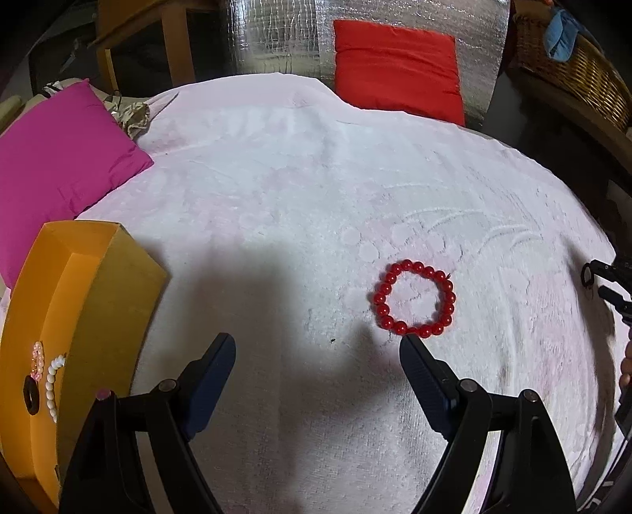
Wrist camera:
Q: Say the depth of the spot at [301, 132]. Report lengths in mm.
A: 328 millimetres
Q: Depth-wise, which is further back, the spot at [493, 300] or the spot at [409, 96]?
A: the spot at [409, 96]
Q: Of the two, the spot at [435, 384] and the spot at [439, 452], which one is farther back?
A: the spot at [439, 452]
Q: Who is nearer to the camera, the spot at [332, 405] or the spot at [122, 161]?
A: the spot at [332, 405]
